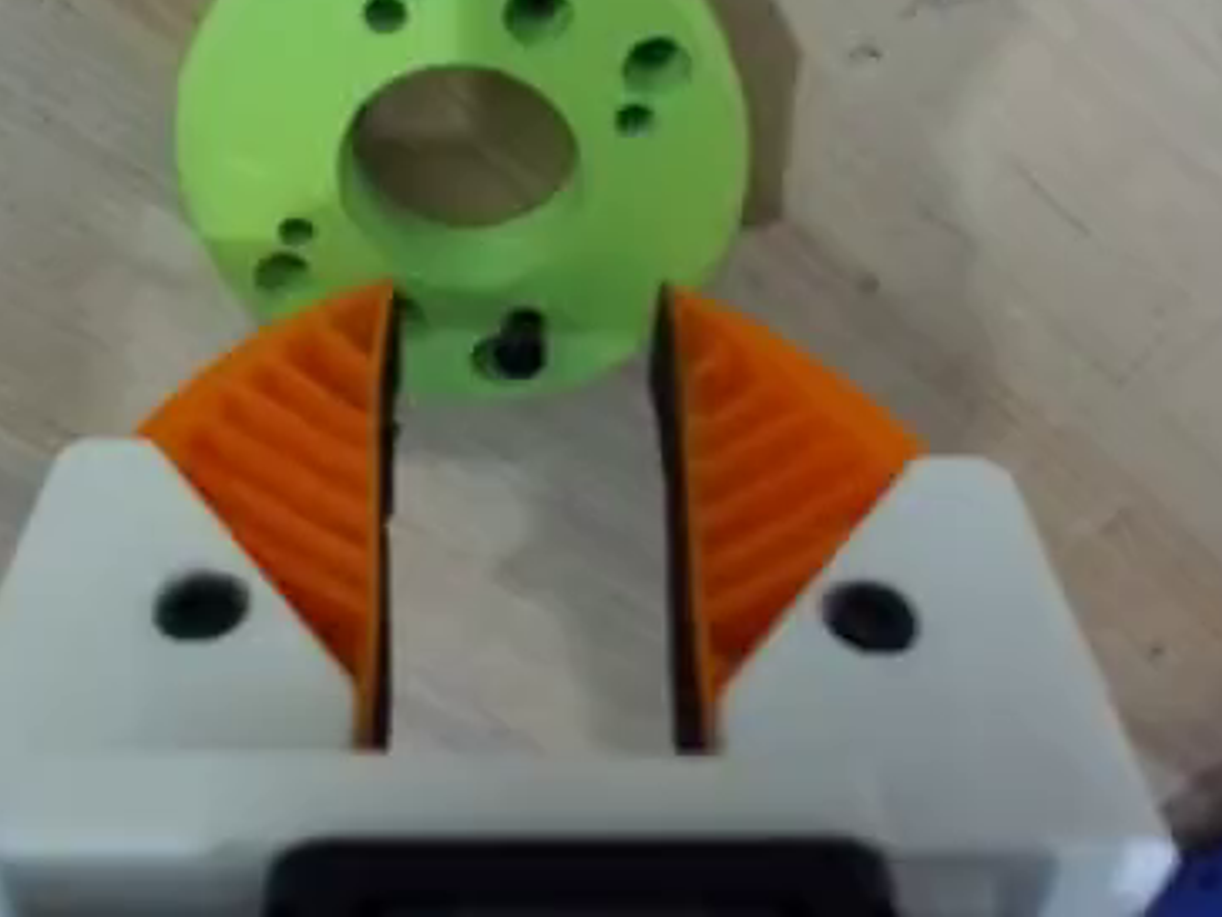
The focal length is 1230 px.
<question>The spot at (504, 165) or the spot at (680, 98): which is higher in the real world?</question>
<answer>The spot at (680, 98)</answer>
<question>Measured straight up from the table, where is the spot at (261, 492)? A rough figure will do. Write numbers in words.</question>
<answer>Three inches</answer>
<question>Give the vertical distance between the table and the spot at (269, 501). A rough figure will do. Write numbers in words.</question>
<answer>Four inches</answer>
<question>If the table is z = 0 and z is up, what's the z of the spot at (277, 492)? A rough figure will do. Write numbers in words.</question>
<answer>Three inches</answer>
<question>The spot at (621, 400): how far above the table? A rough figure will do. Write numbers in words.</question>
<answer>Zero inches</answer>
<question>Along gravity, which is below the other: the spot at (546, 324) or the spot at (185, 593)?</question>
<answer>The spot at (546, 324)</answer>
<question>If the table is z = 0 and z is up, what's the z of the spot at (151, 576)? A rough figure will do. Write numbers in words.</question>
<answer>Four inches</answer>
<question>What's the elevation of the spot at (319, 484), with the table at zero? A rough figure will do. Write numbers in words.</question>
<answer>Three inches</answer>
